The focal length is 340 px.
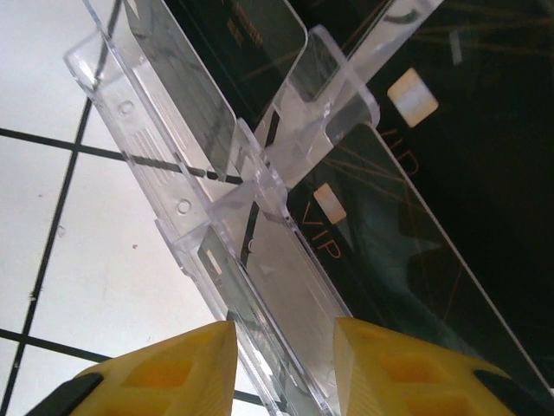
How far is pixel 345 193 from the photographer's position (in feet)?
0.300

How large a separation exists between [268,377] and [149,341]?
0.199ft

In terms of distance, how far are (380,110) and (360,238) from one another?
0.034m

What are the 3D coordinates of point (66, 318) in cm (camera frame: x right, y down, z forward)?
(-10.5, 5.3, 17.0)

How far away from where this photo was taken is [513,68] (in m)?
0.063

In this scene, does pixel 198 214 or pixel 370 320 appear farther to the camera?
pixel 198 214

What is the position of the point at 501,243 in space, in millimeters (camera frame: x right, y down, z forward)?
(49, 7, 74)

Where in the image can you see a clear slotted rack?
[173, 165]

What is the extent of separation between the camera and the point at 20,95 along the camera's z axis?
18.4 cm

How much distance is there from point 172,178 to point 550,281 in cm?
15.4

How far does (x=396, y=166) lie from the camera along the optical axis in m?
0.077

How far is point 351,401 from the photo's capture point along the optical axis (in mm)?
74

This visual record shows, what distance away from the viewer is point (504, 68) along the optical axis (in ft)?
0.209

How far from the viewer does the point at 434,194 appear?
82 millimetres

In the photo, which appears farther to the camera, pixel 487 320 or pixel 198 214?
pixel 198 214

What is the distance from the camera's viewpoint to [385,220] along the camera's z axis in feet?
0.277

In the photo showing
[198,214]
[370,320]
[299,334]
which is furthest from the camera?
[198,214]

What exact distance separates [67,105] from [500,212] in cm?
20.2
